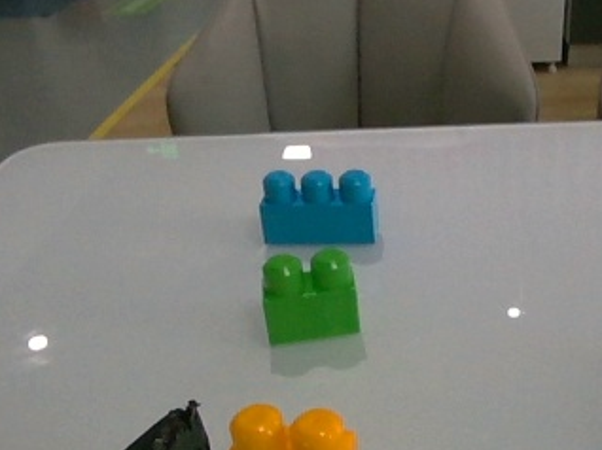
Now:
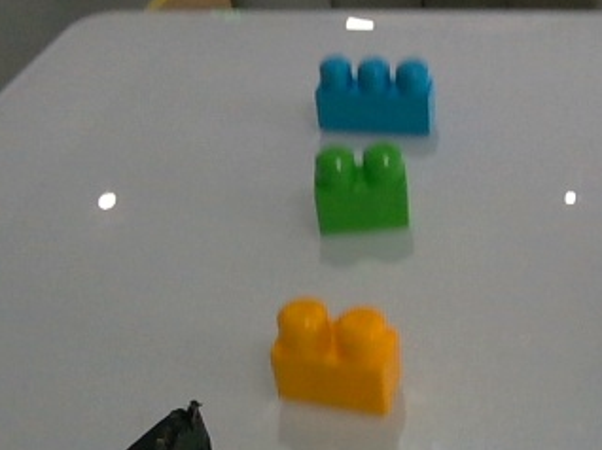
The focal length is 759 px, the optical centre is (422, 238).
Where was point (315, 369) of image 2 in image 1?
out of view
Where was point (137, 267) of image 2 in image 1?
[78, 390]
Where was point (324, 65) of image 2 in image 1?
[267, 179]
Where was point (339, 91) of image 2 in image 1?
[283, 203]
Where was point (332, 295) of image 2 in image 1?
[285, 405]
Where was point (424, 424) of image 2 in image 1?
out of view
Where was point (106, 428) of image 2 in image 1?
out of view
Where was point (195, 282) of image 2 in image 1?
[141, 401]
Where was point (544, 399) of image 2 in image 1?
out of view
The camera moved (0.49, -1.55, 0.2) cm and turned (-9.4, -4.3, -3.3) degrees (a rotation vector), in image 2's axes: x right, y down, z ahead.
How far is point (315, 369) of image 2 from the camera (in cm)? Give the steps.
In image 1: out of view, so can't triangulate
Depth by eye ≈ 40.1 cm
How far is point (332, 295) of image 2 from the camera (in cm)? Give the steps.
In image 1: (285, 405)
Lens distortion: small
Without the rotation = (285, 405) rotated by (9.4, 4.3, 3.3) degrees = (340, 271)
Parallax in y = 271 - 295 = -24 px
Pixels from centre = 271 - 238 = 33 px
Depth = (focal length × move down - pixels from centre × move ahead) / parallax = (759 × (-1.55) - 33 × 0.2) / (-24) = (-1176.45 - 6.6) / (-24) = -1183.05 / (-24) = 49.3 cm
